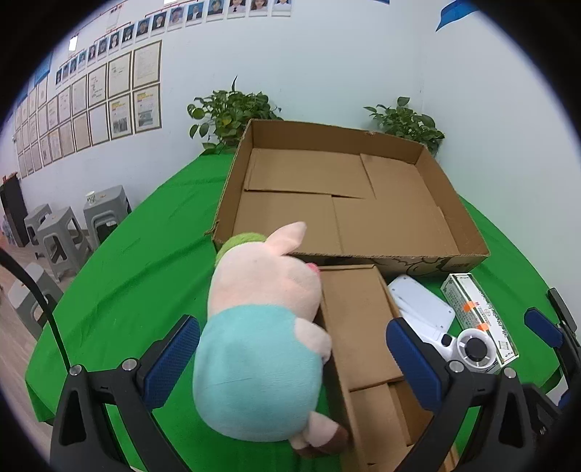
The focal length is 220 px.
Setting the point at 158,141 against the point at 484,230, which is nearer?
the point at 484,230

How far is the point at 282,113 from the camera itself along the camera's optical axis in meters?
1.071

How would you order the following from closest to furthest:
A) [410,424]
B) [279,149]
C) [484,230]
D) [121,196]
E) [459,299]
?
[410,424], [459,299], [279,149], [484,230], [121,196]

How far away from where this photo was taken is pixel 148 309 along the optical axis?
0.780 feet

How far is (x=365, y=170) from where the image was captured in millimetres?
455

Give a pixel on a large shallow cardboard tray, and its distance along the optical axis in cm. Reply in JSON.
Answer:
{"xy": [468, 232], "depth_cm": 33.1}

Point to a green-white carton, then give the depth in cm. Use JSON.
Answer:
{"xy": [479, 316], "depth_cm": 21.6}

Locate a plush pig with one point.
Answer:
(254, 327)

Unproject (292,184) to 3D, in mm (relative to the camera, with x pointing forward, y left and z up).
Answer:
(395, -1, 123)

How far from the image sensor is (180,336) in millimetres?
83

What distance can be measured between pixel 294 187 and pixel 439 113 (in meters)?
1.120

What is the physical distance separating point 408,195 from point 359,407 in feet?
1.377

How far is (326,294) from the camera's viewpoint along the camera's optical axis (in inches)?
8.27

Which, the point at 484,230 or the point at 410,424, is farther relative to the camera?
the point at 484,230

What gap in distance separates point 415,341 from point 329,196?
1.113 feet

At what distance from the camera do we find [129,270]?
0.288 metres

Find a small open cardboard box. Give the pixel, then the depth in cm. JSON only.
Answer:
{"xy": [363, 345], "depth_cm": 17.9}

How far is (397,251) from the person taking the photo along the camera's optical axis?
33.3 centimetres

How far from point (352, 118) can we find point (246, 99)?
23.44 inches

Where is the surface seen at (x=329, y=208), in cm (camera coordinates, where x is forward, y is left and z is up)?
(36.7, -6.2, 7.2)

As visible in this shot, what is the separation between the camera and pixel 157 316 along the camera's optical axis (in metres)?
0.232

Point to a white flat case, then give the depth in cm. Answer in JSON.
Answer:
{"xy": [421, 301], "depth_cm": 25.3}

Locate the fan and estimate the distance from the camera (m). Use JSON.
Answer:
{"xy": [472, 349], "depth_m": 0.160}
